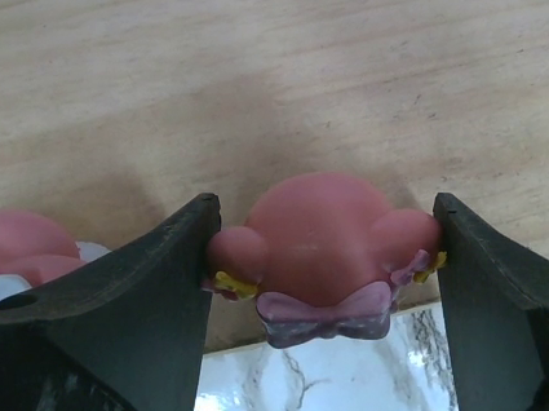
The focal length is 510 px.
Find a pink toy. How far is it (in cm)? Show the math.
Location: (323, 252)
Opposite edges: (264, 324), (382, 194)
Size in pixels = sqrt((382 - 264)^2 + (324 - 194)^2) = 176 px
Physical size: about 4.2 cm
Distance = focal length * physical size / size in pixels = 510 * 4.2 / 176 = 12.2 cm
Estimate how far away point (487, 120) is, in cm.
18.5
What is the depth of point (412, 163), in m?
0.180
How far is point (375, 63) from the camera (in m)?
0.199
